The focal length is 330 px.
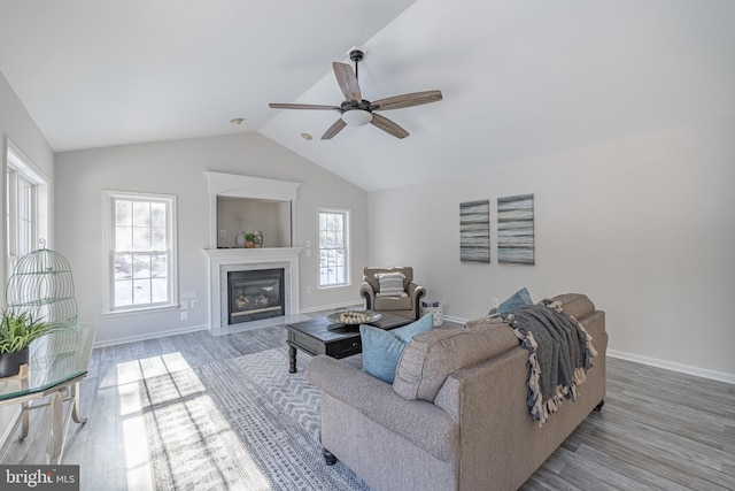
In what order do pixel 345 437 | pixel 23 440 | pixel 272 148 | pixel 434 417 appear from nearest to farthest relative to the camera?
pixel 434 417, pixel 345 437, pixel 23 440, pixel 272 148

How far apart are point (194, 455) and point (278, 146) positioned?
198 inches

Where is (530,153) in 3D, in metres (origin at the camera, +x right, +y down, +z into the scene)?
(2.15, -1.21, 4.32)

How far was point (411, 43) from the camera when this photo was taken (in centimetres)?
302

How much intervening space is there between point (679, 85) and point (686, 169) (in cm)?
85

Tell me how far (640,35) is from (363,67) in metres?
2.35

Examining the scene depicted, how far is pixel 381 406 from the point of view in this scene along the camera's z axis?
1496 millimetres

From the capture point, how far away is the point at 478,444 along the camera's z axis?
1.37 metres

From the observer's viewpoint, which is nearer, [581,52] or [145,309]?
[581,52]

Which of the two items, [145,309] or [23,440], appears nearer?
[23,440]

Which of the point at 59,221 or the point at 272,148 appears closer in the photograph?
the point at 59,221

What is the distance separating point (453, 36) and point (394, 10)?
0.57 meters

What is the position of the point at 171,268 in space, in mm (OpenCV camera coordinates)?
(-2919, 342, 4875)

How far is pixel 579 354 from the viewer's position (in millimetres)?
2020

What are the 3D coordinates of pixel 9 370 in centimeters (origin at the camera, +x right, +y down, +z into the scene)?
(-189, 66, 173)

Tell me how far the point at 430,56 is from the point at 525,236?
2.67 m

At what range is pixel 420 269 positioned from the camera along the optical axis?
607cm

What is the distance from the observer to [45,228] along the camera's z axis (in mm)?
3676

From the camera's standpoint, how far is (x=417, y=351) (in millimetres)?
1428

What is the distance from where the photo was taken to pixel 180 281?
16.2 feet

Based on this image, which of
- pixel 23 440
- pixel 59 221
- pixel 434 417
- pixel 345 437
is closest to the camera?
pixel 434 417

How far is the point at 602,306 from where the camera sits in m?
3.84

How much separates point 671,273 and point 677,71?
1915mm
